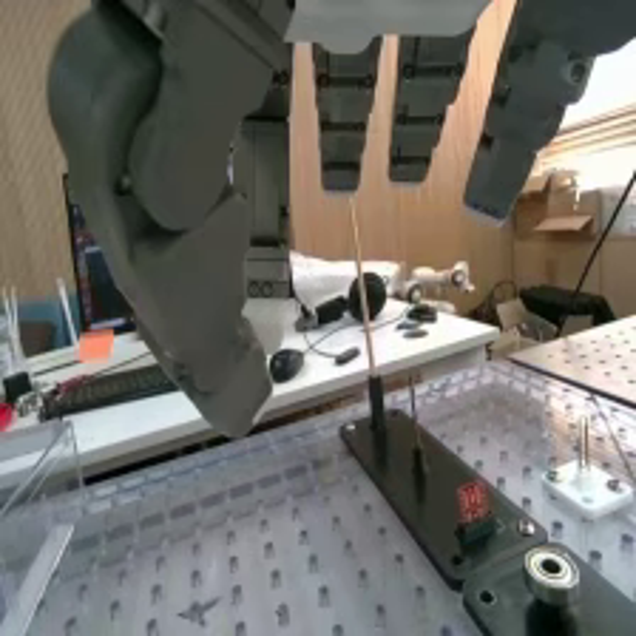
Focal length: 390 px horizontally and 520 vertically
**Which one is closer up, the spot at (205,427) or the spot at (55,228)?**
Closer: the spot at (205,427)

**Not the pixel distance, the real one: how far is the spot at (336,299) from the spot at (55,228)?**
About 199.0 cm.

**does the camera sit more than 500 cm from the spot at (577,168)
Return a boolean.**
False

